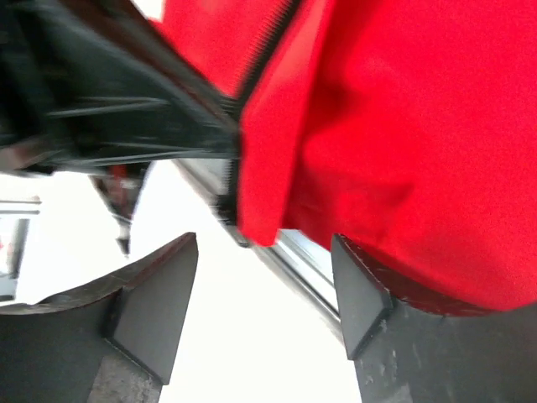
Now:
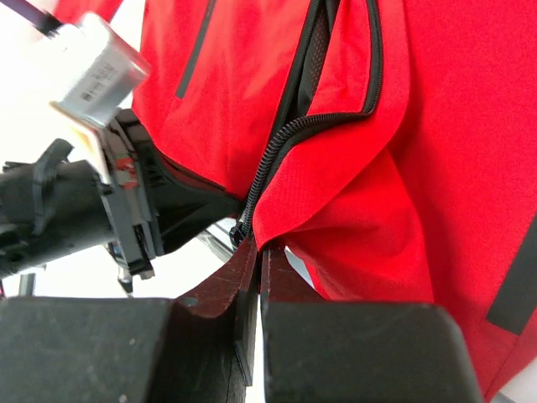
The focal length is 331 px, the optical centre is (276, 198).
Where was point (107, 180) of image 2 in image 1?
moved
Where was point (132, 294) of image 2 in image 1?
[126, 254]
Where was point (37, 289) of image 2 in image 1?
[28, 234]
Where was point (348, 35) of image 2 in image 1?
out of view
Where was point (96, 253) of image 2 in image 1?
[92, 205]
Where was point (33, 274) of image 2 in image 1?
[25, 219]
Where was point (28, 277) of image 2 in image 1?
[20, 221]
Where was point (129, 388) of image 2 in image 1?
on the gripper
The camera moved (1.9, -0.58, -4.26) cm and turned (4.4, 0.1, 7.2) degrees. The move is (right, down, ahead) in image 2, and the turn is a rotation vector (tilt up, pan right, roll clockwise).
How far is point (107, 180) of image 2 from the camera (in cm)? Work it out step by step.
Same point in image 1: it moved, so can't triangulate
Estimated depth ~ 17.6 cm
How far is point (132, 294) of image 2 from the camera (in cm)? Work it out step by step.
Same point in image 1: (126, 254)
Lens distortion: small
Without the rotation = (126, 254) rotated by (-4.4, -0.1, -7.2) degrees = (133, 299)
Shift in y = 299 - 294 = 5 px, too small to triangulate
Estimated depth ~ 42.7 cm
